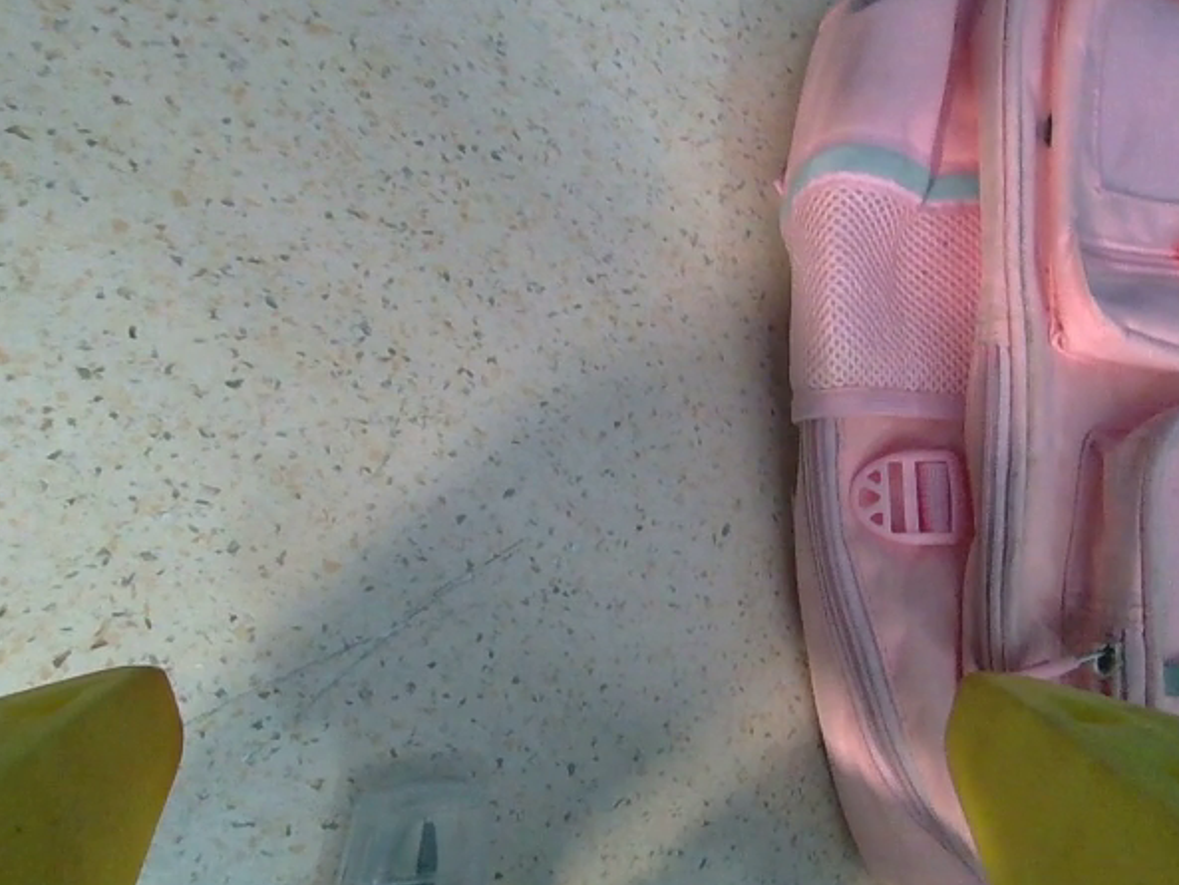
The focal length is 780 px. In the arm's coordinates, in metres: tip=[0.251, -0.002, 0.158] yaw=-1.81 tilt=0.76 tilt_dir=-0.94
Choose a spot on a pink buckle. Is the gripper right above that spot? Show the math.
Pink buckle: pixel (909, 498)
Where the gripper would land: (290, 582)
Offset right in the image ≈ 0.202 m
Offset up in the image ≈ 0.026 m
Image right, in the arm's axes = (cos(yaw), sin(yaw)) = (cos(-1.81), sin(-1.81)) = (-0.237, -0.972)
Image up, in the arm's axes = (-sin(yaw), cos(yaw)) = (0.972, -0.237)
Move = offset right × image right + offset up × image up = 0.202 × (-0.237, -0.972) + 0.026 × (0.972, -0.237) = (-0.023, -0.203) m
Goal = tip + move = (0.251, -0.002) + (-0.023, -0.203) = (0.228, -0.205) m
Distance to move = √((-0.023)² + (-0.203)²) = 0.204 m
Lined up (within 0.02 m)? 0.204 ≥ 0.02, so no
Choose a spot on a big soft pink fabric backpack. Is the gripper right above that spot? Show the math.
Big soft pink fabric backpack: pixel (983, 185)
Where the gripper would land: (290, 582)
Offset right in the image ≈ 0.211 m
Offset up in the image ≈ 0.134 m
Image right, in the arm's axes = (cos(yaw), sin(yaw)) = (cos(-1.81), sin(-1.81)) = (-0.237, -0.972)
Image up, in the arm's axes = (-sin(yaw), cos(yaw)) = (0.972, -0.237)
Move = offset right × image right + offset up × image up = 0.211 × (-0.237, -0.972) + 0.134 × (0.972, -0.237) = (0.080, -0.237) m
Goal = tip + move = (0.251, -0.002) + (0.080, -0.237) = (0.331, -0.239) m
Distance to move = √(0.080² + (-0.237)²) = 0.250 m
Lined up (within 0.02 m)? 0.250 ≥ 0.02, so no
